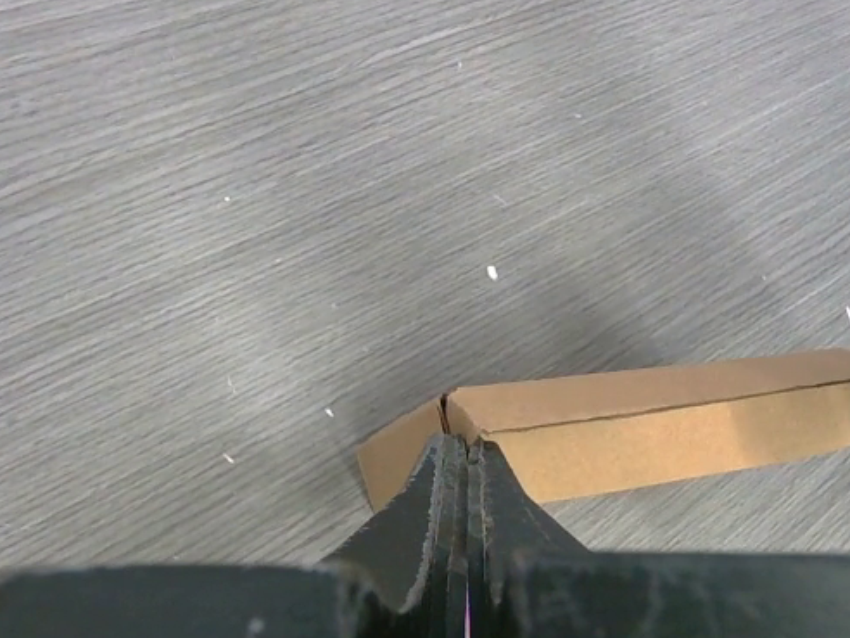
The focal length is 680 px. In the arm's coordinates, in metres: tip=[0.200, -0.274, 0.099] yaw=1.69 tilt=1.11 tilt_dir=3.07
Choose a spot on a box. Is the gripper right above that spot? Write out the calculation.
Box: pixel (579, 436)
Spot straight below the gripper: (381, 476)
Offset right in the picture ~ 0.026 m
Offset up in the picture ~ 0.005 m
Picture right, in the arm's axes = (cos(yaw), sin(yaw)) = (cos(1.69), sin(1.69)) = (-0.119, 0.993)
Picture up, in the arm's axes = (-sin(yaw), cos(yaw)) = (-0.993, -0.119)
Move = offset right * picture right + offset up * picture up = 0.026 * (-0.119, 0.993) + 0.005 * (-0.993, -0.119) = (-0.008, 0.025) m
Target = tip + move = (0.200, -0.274) + (-0.008, 0.025) = (0.192, -0.249) m
Distance to move = sqrt((-0.008)**2 + 0.025**2) = 0.026 m
Lined up (within 0.02 m)? 0.026 >= 0.02, so no
